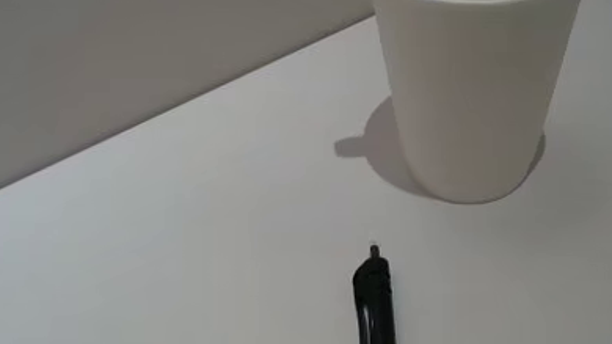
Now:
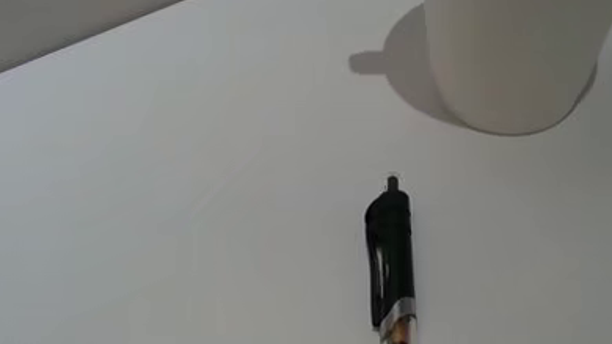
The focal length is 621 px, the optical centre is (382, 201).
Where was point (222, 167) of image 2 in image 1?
[228, 244]
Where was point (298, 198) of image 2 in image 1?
[296, 267]
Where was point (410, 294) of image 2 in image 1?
[392, 343]
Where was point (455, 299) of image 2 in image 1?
out of view
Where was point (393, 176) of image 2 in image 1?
[374, 245]
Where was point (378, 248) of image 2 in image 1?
[365, 307]
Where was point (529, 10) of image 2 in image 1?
[476, 105]
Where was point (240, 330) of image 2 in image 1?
out of view
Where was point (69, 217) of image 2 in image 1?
[100, 295]
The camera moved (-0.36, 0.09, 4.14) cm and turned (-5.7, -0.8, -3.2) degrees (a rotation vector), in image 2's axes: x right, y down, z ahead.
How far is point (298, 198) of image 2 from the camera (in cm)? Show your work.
In image 1: (296, 267)
Lens distortion: small
Without the rotation = (296, 267) rotated by (5.7, 0.8, 3.2) degrees = (303, 200)
Parallax in x = 303 - 298 = 5 px, too small to triangulate
Depth by eye ≈ 23.2 cm
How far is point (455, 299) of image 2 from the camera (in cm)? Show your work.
In image 1: out of view, so can't triangulate
Depth by eye ≈ 20.7 cm
